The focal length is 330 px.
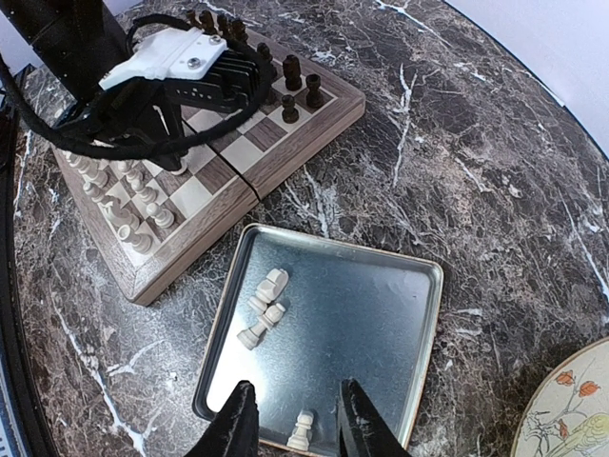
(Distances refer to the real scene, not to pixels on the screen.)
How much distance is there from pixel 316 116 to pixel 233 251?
5.66 inches

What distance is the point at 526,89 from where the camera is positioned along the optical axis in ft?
1.026

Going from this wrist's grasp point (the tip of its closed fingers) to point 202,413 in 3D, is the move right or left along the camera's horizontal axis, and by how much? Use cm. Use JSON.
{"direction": "left", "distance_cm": 7.4}

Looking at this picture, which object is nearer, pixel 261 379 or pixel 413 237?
pixel 261 379

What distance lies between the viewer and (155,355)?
25.1cm

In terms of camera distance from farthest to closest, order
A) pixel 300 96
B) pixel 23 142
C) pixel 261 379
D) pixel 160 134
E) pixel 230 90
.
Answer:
pixel 23 142
pixel 300 96
pixel 261 379
pixel 160 134
pixel 230 90

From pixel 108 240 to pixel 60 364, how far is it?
14.4 cm

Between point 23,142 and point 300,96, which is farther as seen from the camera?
point 23,142

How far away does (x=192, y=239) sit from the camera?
0.846 ft

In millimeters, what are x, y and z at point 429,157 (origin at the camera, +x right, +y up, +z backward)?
(129, 69, -291)

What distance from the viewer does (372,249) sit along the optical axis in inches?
10.02

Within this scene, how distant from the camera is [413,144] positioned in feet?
0.978

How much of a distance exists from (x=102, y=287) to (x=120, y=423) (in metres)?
0.132

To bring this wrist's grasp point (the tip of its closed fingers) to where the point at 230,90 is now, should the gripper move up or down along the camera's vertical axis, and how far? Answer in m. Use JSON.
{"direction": "up", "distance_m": 0.127}

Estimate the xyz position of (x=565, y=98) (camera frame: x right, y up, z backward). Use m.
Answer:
(0.364, 0.176, -0.310)

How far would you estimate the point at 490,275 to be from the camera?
24.5 centimetres

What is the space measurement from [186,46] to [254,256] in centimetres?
17.2

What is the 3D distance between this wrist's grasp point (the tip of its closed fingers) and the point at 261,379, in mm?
160

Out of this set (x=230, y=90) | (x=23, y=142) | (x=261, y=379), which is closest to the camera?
(x=230, y=90)

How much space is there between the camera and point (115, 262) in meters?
0.259

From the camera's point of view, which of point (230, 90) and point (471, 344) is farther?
point (471, 344)

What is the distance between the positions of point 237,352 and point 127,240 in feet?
0.437

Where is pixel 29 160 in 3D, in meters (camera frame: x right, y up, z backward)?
(-0.390, 0.101, -0.362)

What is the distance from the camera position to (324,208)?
0.283 m

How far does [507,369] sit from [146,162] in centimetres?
37.9

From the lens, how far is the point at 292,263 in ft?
0.877

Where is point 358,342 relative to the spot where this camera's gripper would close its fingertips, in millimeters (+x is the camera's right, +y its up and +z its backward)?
(48, -36, -146)
